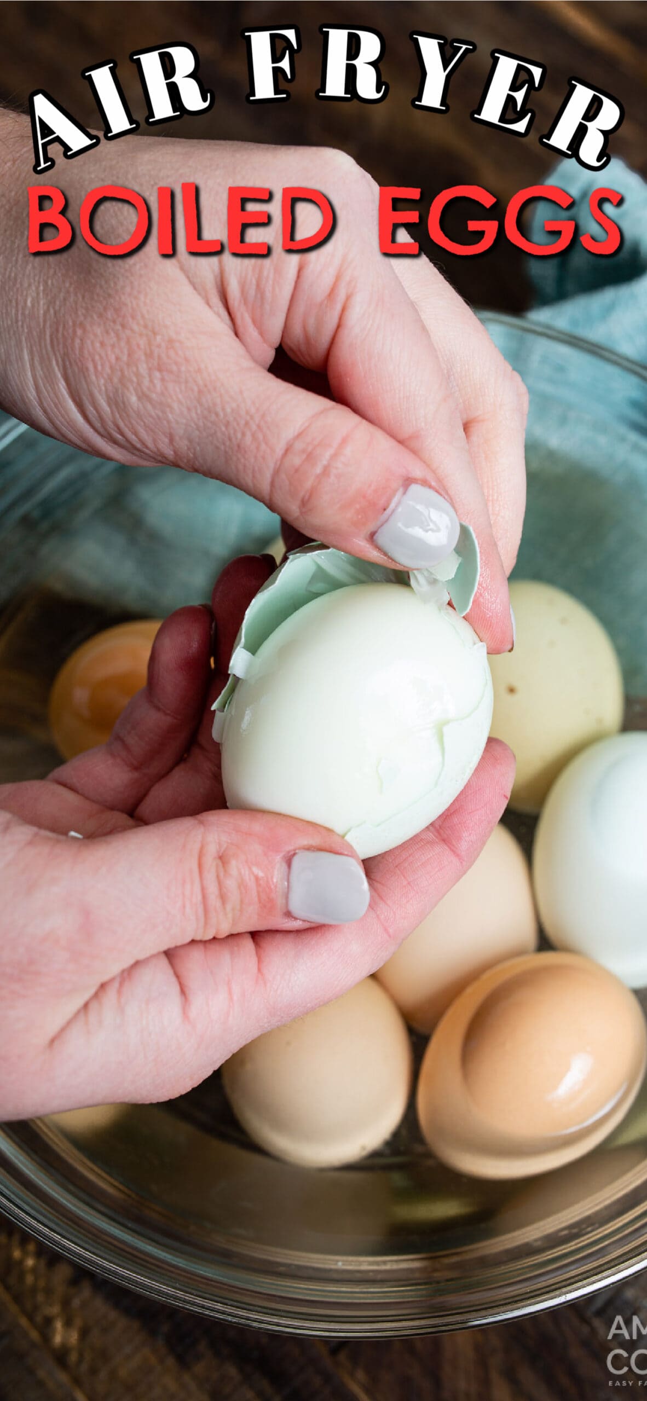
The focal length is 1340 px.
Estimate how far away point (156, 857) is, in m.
0.21
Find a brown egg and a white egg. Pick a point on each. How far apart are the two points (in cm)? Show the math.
Brown egg: pixel (465, 933), depth ≈ 27.7 cm
White egg: pixel (359, 716), depth ≈ 21.3 cm
Gap across the image ≈ 5.1 cm
Depth gap = 27.7 − 21.3 = 6.4 cm
Straight-line distance = √(gap across the image² + depth gap²) = √(5.1² + 6.4²) = 8.2 cm
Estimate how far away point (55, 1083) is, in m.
0.21
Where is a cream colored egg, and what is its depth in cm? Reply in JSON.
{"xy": [552, 687], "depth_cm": 29.4}
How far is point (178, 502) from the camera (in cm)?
33.3
